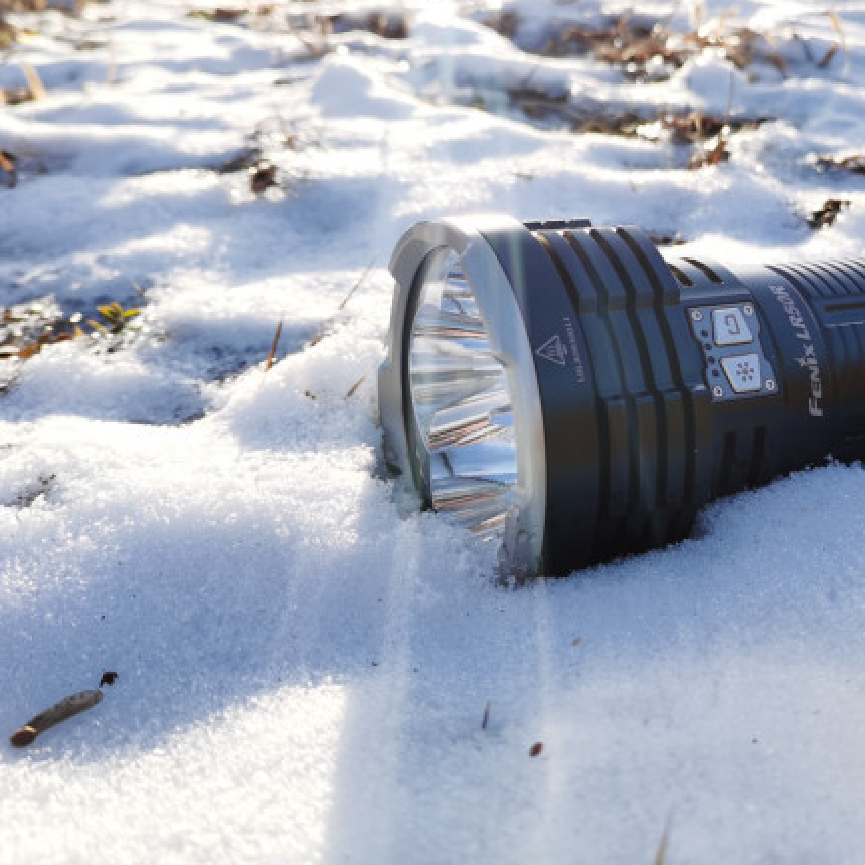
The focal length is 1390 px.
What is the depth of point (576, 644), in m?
0.278
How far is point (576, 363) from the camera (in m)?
0.279
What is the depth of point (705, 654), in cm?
27.5
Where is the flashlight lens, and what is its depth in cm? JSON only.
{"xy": [461, 403], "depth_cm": 34.6}
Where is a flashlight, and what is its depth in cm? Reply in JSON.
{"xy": [682, 373], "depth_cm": 29.3}
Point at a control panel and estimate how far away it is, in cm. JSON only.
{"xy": [733, 351], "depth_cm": 30.6}
